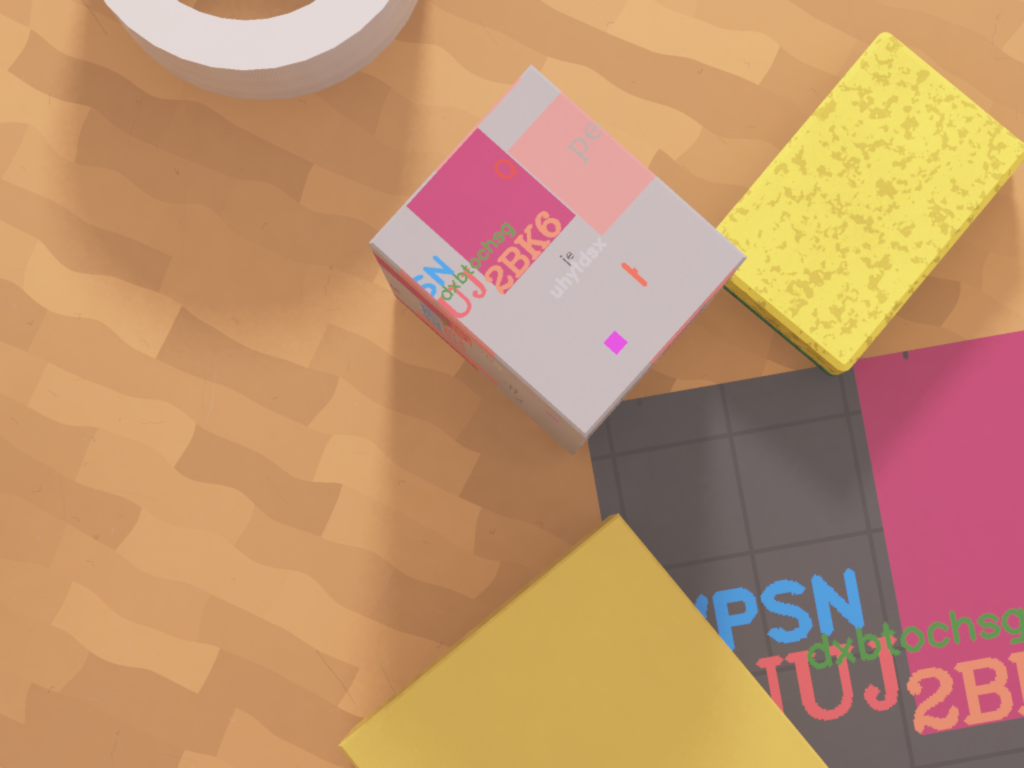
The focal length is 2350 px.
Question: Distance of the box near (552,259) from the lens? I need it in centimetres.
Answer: 59.6

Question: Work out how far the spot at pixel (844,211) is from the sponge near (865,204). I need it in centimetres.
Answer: 0.7

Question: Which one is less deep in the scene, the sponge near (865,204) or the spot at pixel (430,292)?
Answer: spot at pixel (430,292)

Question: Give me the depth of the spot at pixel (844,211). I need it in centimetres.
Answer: 70.3

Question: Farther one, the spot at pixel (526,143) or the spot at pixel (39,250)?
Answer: spot at pixel (39,250)

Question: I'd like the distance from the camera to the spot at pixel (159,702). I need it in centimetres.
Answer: 72.1

